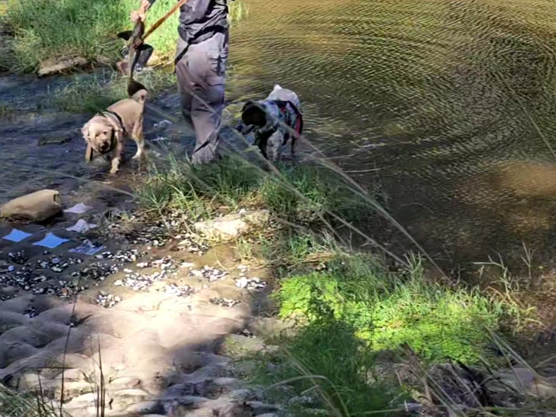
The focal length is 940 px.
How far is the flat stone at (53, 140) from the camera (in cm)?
779.7
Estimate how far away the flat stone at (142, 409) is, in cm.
374.8
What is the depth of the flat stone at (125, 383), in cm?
411.7
